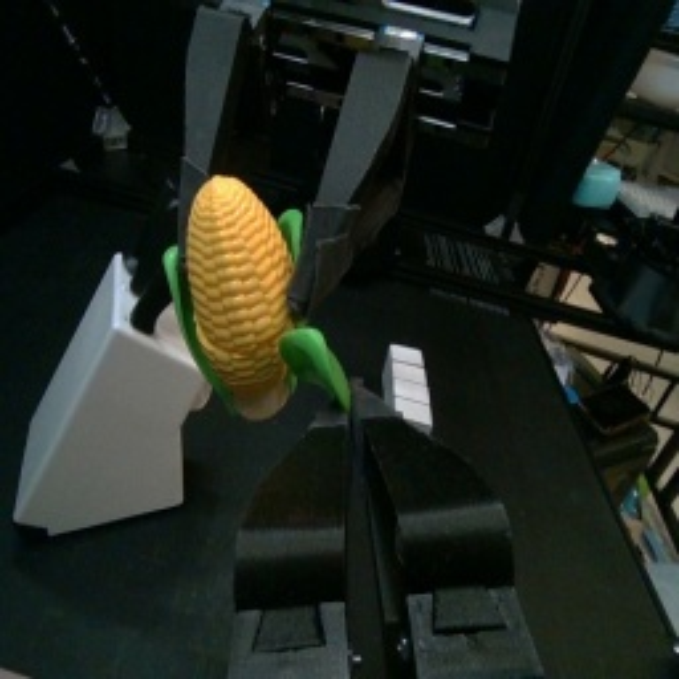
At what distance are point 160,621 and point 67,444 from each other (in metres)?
0.102

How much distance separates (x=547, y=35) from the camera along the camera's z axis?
0.622 meters

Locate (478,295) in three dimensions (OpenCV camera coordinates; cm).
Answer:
(20.1, -5.2, 60.7)

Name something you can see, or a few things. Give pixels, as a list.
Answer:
- cob (240, 290)

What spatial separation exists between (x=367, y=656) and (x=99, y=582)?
18.1 cm

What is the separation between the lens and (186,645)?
259 millimetres

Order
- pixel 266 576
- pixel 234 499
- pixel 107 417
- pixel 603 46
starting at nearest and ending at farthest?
pixel 266 576
pixel 107 417
pixel 234 499
pixel 603 46

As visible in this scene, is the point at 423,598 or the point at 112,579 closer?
the point at 423,598

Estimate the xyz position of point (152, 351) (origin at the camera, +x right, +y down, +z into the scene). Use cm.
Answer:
(-11.2, 0.4, 24.5)

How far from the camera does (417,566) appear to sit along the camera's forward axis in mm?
71

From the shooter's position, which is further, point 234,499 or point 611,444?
point 611,444

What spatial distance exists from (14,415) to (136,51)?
0.491 meters

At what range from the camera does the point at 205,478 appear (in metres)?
0.336

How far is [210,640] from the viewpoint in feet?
0.863

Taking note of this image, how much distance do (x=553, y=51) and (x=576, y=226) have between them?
0.814 ft

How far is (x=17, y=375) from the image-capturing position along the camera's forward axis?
1.195ft

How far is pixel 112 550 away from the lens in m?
0.286

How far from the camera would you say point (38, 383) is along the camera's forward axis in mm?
363
